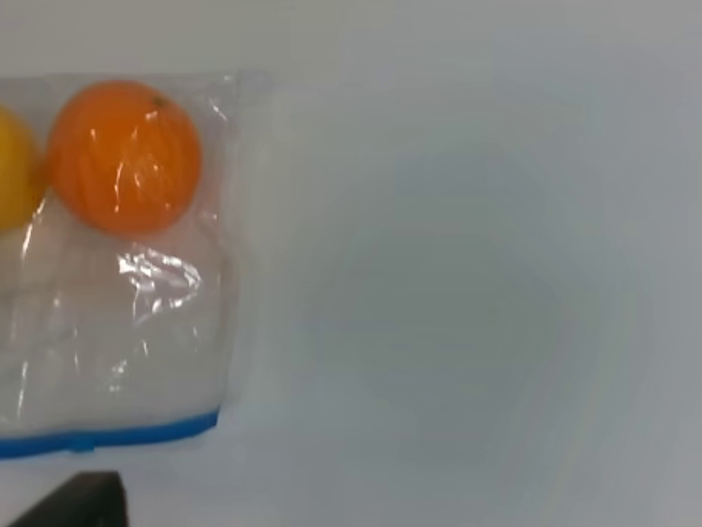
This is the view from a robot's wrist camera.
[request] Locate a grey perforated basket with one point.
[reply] I can't find the grey perforated basket in this picture.
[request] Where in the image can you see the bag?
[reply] (68, 312)
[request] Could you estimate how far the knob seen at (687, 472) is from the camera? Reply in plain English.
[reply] I can't answer that: there isn't a knob in the photo.
